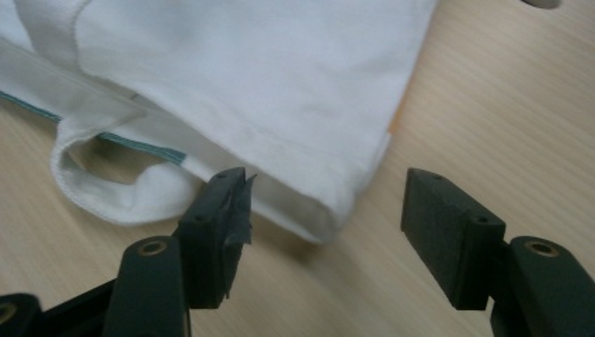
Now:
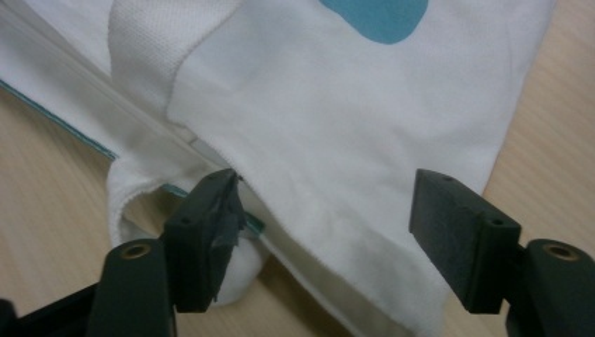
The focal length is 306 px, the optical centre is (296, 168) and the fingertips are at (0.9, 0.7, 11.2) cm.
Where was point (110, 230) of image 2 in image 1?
[52, 172]
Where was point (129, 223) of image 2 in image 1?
[71, 166]
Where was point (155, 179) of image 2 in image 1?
[89, 129]
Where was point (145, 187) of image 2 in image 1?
[80, 136]
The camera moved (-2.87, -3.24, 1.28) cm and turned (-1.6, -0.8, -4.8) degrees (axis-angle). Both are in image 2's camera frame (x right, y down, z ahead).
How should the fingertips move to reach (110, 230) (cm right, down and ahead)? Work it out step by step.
In image 1: (52, 172)
Lens distortion: small
With the camera's turn undone = (52, 172) rotated by (1.6, 0.8, 4.8) degrees = (60, 143)
Disparity in y = 143 - 230 = -87 px
Pixels from centre = 143 - 168 = -25 px
Depth = (focal length · move down - pixels from centre · move ahead) / disparity = (306 · (-3.24) - (-25) · 1.28) / (-87) = (-991.44 - (-32)) / (-87) = -959.44 / (-87) = 11.0 cm
Right of the camera = (x - centre x) · depth / focal length = (110 - 296) · 11.0 / 306 = -6.7 cm
Down from the camera = (y - centre y) · depth / focal length = (230 - 168) · 11.0 / 306 = 2.2 cm
Offset = (right, down, depth) - fingertips = (-6.7, 2.2, 11.0) - (0.9, 0.7, 11.2) = (-7.6, 1.5, -0.2) cm
Between the fingers? no
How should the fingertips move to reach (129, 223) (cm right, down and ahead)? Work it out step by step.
In image 1: (71, 166)
Lens distortion: small
With the camera's turn undone = (71, 166) rotated by (1.6, 0.8, 4.8) degrees = (78, 139)
Disparity in y = 139 - 223 = -84 px
Pixels from centre = 139 - 168 = -29 px
Depth = (focal length · move down - pixels from centre · move ahead) / disparity = (306 · (-3.24) - (-29) · 1.28) / (-84) = (-991.44 - (-37.12)) / (-84) = -954.32 / (-84) = 11.4 cm
Right of the camera = (x - centre x) · depth / focal length = (129 - 296) · 11.4 / 306 = -6.2 cm
Down from the camera = (y - centre y) · depth / focal length = (223 - 168) · 11.4 / 306 = 2.0 cm
Offset = (right, down, depth) - fingertips = (-6.2, 2.0, 11.4) - (0.9, 0.7, 11.2) = (-7.1, 1.3, 0.2) cm
Between the fingers? no
